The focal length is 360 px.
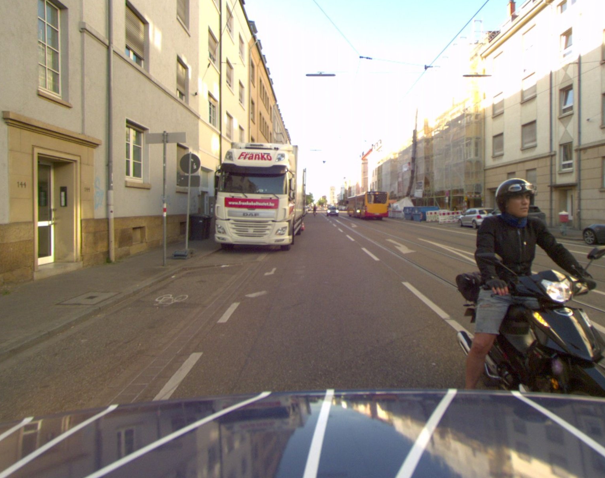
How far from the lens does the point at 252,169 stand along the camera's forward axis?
11612mm

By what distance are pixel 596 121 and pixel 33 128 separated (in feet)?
76.1

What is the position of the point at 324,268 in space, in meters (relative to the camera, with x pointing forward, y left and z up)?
(9.59, -0.64, -0.74)

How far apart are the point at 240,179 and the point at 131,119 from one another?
348cm

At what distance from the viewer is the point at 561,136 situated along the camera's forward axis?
20027mm

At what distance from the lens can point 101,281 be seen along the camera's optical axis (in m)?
7.90

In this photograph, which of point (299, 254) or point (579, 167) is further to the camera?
point (579, 167)

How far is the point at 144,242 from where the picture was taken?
1159 centimetres

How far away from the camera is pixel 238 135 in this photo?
24.7m

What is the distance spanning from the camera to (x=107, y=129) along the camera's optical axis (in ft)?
30.2

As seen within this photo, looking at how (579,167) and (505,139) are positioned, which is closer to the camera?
(579,167)

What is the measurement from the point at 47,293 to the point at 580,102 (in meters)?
24.3

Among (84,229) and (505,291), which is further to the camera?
(84,229)

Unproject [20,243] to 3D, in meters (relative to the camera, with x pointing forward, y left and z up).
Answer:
(6.89, 4.96, -0.04)

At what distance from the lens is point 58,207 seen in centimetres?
822

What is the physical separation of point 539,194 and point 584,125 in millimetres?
5386

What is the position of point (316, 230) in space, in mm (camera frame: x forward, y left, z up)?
(24721, -1092, 665)

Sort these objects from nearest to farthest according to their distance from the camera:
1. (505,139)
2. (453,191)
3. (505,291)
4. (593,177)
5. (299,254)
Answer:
(505,291), (299,254), (593,177), (505,139), (453,191)

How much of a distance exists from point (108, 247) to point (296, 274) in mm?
4767

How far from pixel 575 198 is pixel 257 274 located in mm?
19617

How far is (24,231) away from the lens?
6968mm

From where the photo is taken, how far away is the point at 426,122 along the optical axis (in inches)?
1578

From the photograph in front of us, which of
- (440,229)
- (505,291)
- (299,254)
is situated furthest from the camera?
(440,229)
